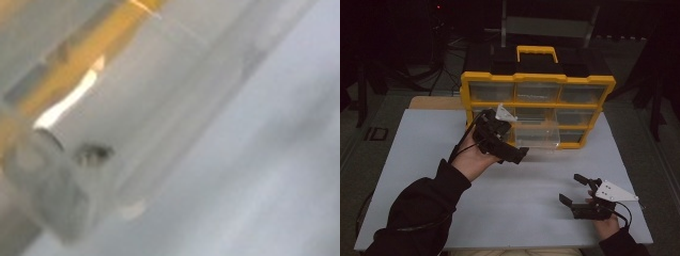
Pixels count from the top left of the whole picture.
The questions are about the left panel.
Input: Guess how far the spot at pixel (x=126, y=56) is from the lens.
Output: 37.9 cm
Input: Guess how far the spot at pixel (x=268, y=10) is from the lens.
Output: 15.9 cm
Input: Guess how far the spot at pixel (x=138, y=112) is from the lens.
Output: 35.8 cm
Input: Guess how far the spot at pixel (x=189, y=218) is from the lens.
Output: 32.7 cm
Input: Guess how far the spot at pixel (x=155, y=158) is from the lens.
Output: 12.8 cm
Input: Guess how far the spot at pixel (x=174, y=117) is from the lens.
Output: 13.2 cm
